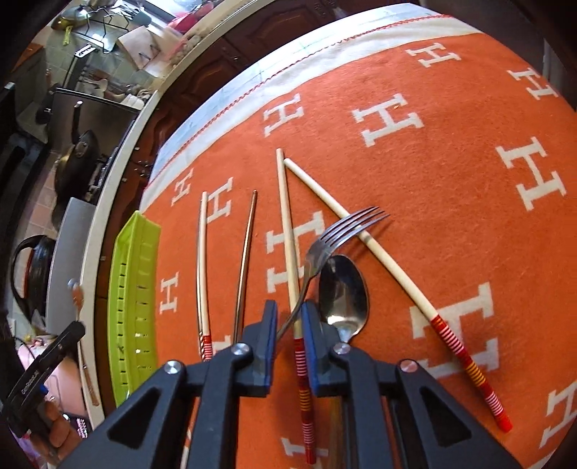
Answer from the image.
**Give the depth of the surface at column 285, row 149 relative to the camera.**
17.5 centimeters

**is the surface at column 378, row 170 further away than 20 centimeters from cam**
no

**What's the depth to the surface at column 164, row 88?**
61.2 centimeters

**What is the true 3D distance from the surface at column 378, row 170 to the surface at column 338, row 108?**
7.7 centimeters

